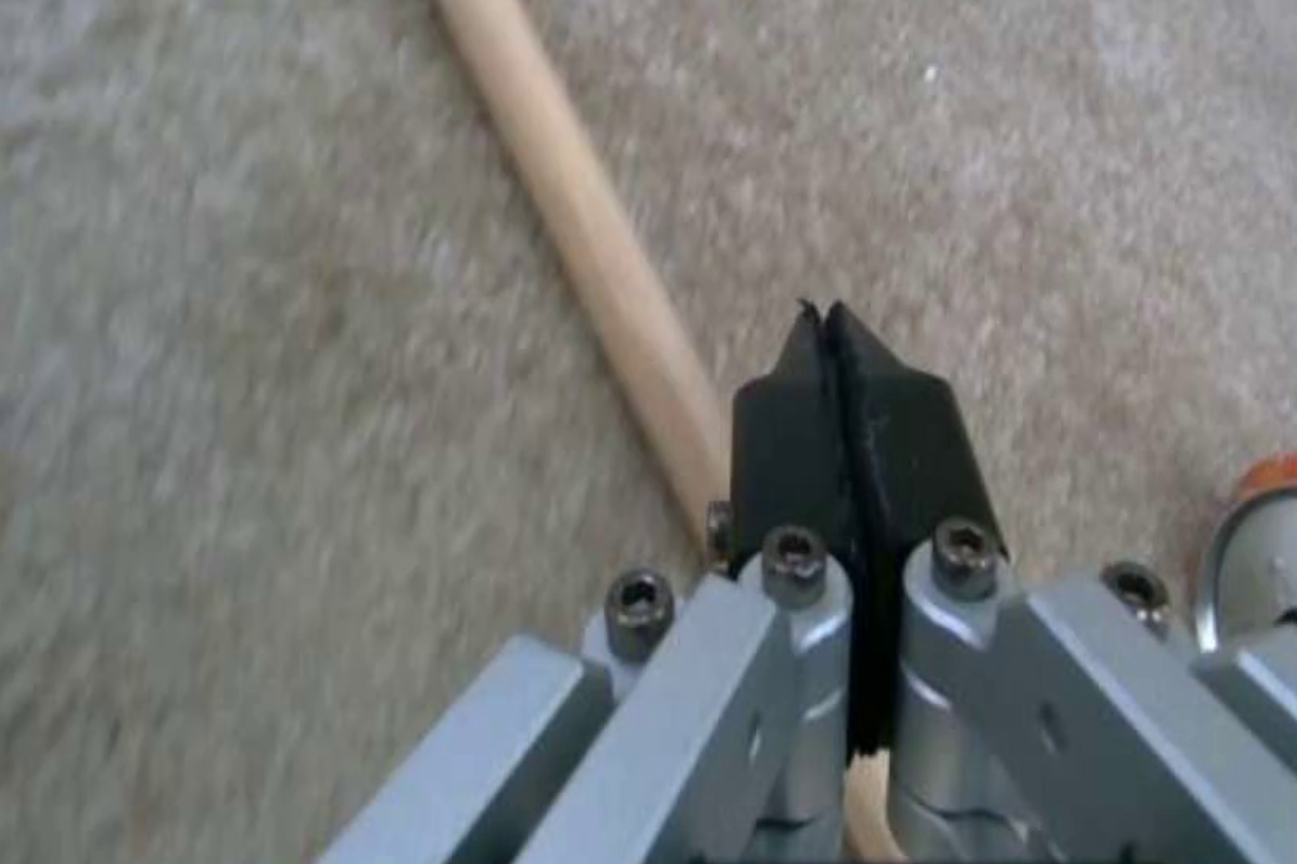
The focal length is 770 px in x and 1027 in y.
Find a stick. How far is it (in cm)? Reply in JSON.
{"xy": [535, 141], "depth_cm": 15.7}
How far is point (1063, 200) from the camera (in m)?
0.263
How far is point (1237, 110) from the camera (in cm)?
36.7
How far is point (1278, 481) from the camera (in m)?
0.210
